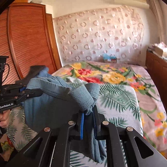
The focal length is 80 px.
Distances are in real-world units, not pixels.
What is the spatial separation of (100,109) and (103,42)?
184.2 cm

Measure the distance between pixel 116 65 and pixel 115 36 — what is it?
856 mm

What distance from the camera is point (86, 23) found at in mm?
1541

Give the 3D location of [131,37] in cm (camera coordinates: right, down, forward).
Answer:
(108.2, -110.8, 140.3)

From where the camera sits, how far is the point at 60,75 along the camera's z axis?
111.5 centimetres

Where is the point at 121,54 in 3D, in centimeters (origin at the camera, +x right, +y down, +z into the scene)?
(89.9, -72.9, 170.9)

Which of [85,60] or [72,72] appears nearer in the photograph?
[72,72]

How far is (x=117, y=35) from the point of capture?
150.6 cm

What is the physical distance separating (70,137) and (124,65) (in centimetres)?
142.0

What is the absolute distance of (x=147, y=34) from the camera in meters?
1.194

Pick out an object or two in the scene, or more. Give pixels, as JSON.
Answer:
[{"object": "bed", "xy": [121, 97]}]

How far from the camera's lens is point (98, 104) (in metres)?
0.316

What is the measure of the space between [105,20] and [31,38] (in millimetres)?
1585

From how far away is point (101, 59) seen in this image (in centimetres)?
194.6

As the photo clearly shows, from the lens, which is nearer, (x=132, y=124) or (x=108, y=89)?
(x=132, y=124)

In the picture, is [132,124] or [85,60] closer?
[132,124]

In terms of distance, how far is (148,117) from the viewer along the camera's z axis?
1.338 ft

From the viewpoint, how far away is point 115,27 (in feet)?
4.640
